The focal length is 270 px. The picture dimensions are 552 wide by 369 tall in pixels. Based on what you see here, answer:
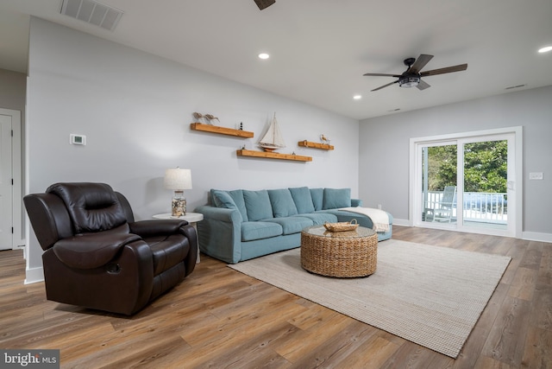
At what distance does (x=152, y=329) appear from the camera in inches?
72.9

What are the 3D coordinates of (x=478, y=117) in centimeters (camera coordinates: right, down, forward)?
(401, -134, 531)

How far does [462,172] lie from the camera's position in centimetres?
556

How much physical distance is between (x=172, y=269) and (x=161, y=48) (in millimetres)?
2694

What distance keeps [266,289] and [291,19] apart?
270 centimetres

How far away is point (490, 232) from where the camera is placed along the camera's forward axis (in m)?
5.26

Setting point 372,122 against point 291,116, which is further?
point 372,122

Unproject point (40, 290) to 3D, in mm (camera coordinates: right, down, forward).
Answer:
(-2199, 993, 2502)

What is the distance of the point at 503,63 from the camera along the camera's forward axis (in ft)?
12.2

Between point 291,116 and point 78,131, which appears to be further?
point 291,116

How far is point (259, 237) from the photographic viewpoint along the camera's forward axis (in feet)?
11.4

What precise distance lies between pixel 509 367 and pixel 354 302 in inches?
39.9

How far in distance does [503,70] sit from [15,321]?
621 cm

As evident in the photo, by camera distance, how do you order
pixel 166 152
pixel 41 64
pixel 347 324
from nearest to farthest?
1. pixel 347 324
2. pixel 41 64
3. pixel 166 152

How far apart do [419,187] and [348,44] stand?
4.26m

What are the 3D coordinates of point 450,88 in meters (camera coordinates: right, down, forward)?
(3.06, -1.68, 4.69)

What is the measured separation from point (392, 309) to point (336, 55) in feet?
9.87

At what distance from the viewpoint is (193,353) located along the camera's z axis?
5.26 ft

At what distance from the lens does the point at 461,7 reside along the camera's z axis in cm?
251

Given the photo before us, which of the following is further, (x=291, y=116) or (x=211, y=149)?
(x=291, y=116)

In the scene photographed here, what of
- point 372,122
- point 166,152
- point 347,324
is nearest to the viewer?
point 347,324

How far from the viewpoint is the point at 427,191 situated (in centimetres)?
615

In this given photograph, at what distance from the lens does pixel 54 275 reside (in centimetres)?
207
